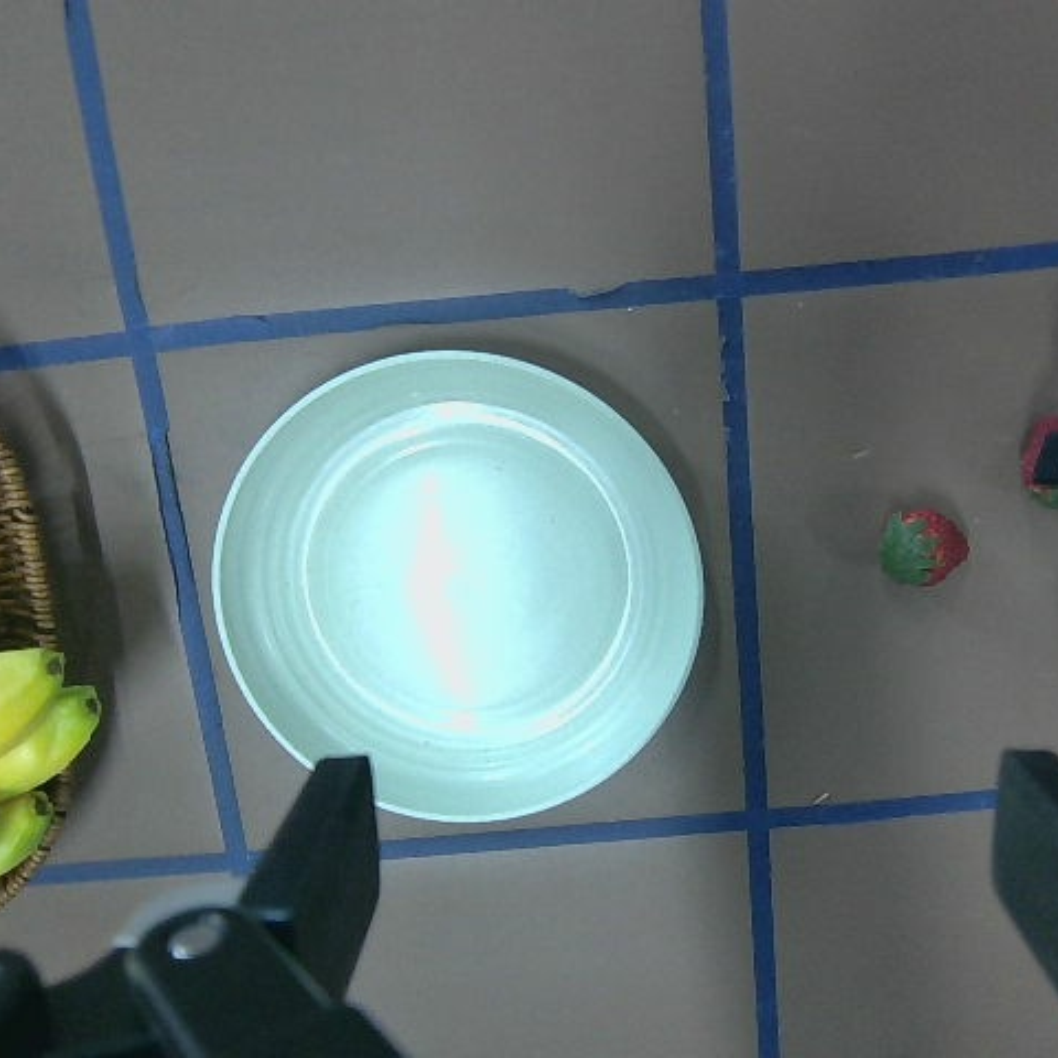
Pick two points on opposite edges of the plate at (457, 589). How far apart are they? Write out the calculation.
Actual size ~ 19.8 cm
Opposite edges: (240, 468), (675, 698)
Size in the image = sqrt((675 - 240)**2 + (698 - 468)**2) = 492 px
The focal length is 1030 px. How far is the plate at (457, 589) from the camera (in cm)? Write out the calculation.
Depth = focal length * actual size / size in the image = 1030 * 19.8 / 492 = 41.5 cm
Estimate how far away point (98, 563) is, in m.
0.438
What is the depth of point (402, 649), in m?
0.440
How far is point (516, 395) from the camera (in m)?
0.406
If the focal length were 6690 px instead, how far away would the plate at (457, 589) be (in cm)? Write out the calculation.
Depth = focal length * actual size / size in the image = 6690 * 19.8 / 492 = 269.2 cm
